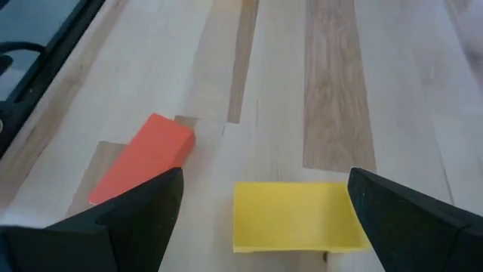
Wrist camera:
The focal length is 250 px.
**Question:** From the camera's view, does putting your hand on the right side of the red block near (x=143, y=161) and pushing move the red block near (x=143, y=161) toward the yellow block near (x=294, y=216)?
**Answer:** No.

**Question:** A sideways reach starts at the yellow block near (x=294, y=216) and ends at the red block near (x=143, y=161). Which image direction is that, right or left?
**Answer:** Left.

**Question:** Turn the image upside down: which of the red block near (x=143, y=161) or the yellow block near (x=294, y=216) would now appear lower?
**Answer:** The red block.

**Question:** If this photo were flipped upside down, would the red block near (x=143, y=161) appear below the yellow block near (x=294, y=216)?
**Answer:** Yes.

